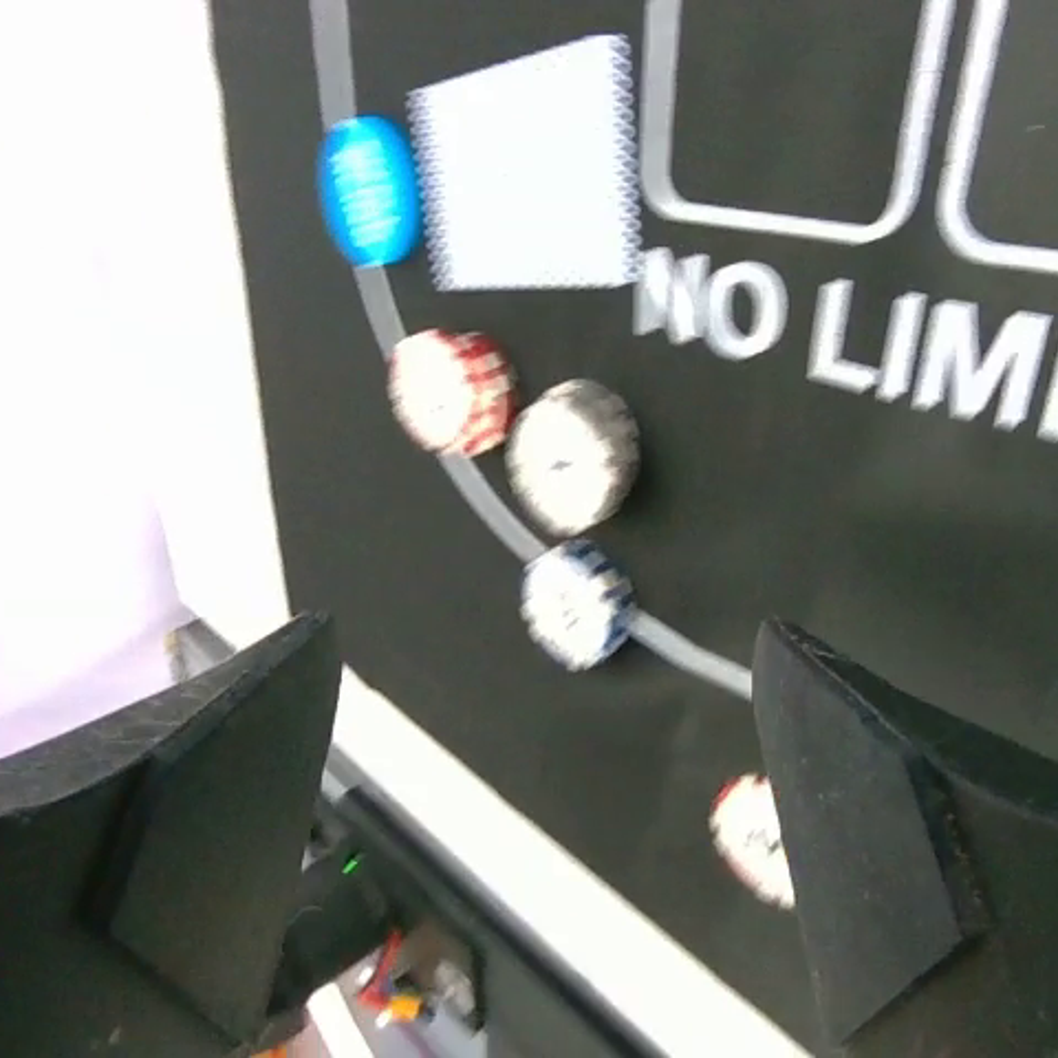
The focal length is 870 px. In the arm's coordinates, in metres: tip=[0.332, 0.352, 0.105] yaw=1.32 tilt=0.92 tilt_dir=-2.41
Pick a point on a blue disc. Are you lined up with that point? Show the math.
Blue disc: at (371, 199)
Going straight down, the gripper lands at: (847, 496)
Error right in the picture ≈ -0.187 m
Error up in the picture ≈ 0.060 m
Picture right, in the arm's axes = (cos(yaw), sin(yaw)) = (cos(1.32), sin(1.32)) = (0.248, 0.969)
Picture up, in the arm's axes = (-sin(yaw), cos(yaw)) = (-0.969, 0.248)
Move = error right × picture right + error up × picture up = -0.187 × (0.248, 0.969) + 0.060 × (-0.969, 0.248) = (-0.105, -0.166) m
New position = tip + move = (0.332, 0.352) + (-0.105, -0.166) = (0.227, 0.186) m
Length of the move = √((-0.105)² + (-0.166)²) = 0.196 m
Lined up (within 0.02 m)? 0.196 ≥ 0.02, so no
